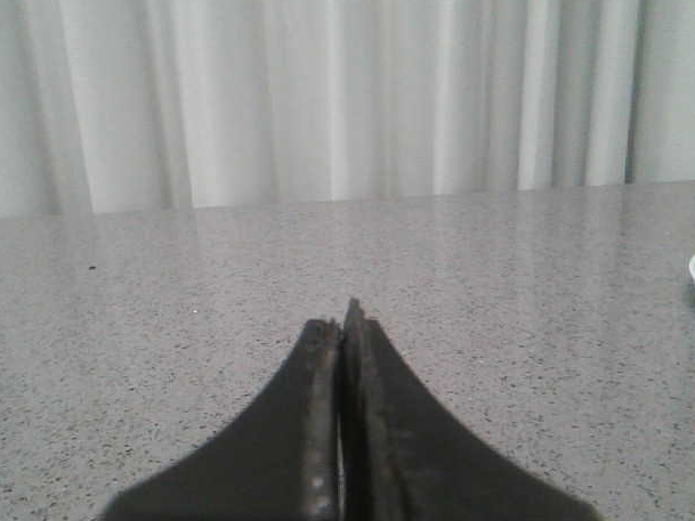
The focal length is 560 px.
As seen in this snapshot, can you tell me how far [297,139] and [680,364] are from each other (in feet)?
1.660

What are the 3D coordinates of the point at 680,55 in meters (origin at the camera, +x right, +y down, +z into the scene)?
(0.406, -0.250, 0.677)

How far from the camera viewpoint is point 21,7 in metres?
0.653

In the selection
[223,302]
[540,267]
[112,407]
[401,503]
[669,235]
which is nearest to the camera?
[401,503]

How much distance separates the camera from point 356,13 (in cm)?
64.1

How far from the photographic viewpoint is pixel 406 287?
43.3 cm

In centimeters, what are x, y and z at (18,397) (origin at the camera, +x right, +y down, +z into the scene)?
(-18.4, 7.6, 31.9)

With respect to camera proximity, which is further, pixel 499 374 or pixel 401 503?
pixel 499 374

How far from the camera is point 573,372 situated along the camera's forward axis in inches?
12.20

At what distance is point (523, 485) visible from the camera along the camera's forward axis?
6.6cm

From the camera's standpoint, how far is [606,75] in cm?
67.7

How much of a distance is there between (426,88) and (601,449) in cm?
51.7

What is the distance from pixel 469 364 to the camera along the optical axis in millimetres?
323

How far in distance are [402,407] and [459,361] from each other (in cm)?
25.2

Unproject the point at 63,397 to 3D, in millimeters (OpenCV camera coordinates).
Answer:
(-158, 76, 316)

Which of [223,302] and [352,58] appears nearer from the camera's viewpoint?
[223,302]

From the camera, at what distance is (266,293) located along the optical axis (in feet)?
1.433

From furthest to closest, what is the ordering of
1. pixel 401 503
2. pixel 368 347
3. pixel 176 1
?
pixel 176 1 > pixel 368 347 > pixel 401 503

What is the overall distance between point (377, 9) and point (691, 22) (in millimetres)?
374

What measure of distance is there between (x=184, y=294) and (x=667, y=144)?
0.629 m

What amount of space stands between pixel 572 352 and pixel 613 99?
1.565 feet

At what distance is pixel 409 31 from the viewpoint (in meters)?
0.654

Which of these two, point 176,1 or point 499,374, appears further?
point 176,1
